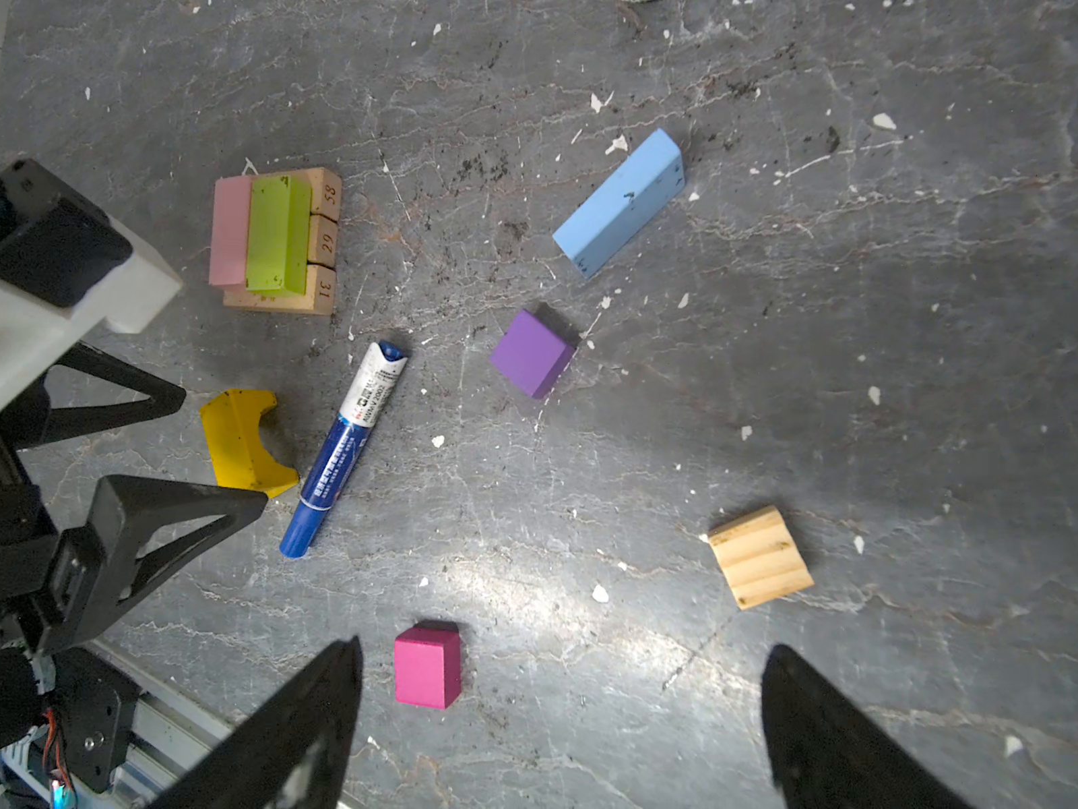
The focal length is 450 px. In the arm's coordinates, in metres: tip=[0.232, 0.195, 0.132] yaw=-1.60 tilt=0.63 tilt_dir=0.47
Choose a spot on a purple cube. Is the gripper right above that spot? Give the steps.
Purple cube: pixel (532, 355)
Going straight down, the gripper lands at: (645, 542)
Gap right in the picture ≈ -0.049 m
Gap up in the picture ≈ 0.083 m
Picture right, in the arm's axes = (cos(yaw), sin(yaw)) = (cos(-1.60), sin(-1.60)) = (-0.029, -1.000)
Picture up, in the arm's axes = (-sin(yaw), cos(yaw)) = (1.000, -0.029)
Move = gap right * picture right + gap up * picture up = -0.049 * (-0.029, -1.000) + 0.083 * (1.000, -0.029) = (0.084, 0.047) m
New position = tip + move = (0.232, 0.195) + (0.084, 0.047) = (0.316, 0.242) m
Distance to move = sqrt(0.084^2 + 0.047^2) = 0.096 m
Lined up (within 0.02 m)? 0.096 >= 0.02, so no
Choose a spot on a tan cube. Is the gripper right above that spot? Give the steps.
Tan cube: pixel (752, 546)
Going straight down, the gripper lands at: (645, 542)
Gap right in the picture ≈ 0.045 m
Gap up in the picture ≈ 0.004 m
Picture right, in the arm's axes = (cos(yaw), sin(yaw)) = (cos(-1.60), sin(-1.60)) = (-0.029, -1.000)
Picture up, in the arm's axes = (-sin(yaw), cos(yaw)) = (1.000, -0.029)
Move = gap right * picture right + gap up * picture up = 0.045 * (-0.029, -1.000) + 0.004 * (1.000, -0.029) = (0.003, -0.045) m
New position = tip + move = (0.232, 0.195) + (0.003, -0.045) = (0.235, 0.150) m
Distance to move = sqrt(0.003^2 + (-0.045)^2) = 0.045 m
Lined up (within 0.02 m)? 0.045 >= 0.02, so no
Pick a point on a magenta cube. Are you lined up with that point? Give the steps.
Magenta cube: pixel (429, 650)
Going straight down, the gripper lands at: (645, 542)
Gap right in the picture ≈ -0.106 m
Gap up in the picture ≈ -0.053 m
Picture right, in the arm's axes = (cos(yaw), sin(yaw)) = (cos(-1.60), sin(-1.60)) = (-0.029, -1.000)
Picture up, in the arm's axes = (-sin(yaw), cos(yaw)) = (1.000, -0.029)
Move = gap right * picture right + gap up * picture up = -0.106 * (-0.029, -1.000) + (-0.053) * (1.000, -0.029) = (-0.050, 0.108) m
New position = tip + move = (0.232, 0.195) + (-0.050, 0.108) = (0.182, 0.303) m
Distance to move = sqrt((-0.050)^2 + 0.108^2) = 0.119 m
Lined up (within 0.02 m)? 0.119 >= 0.02, so no
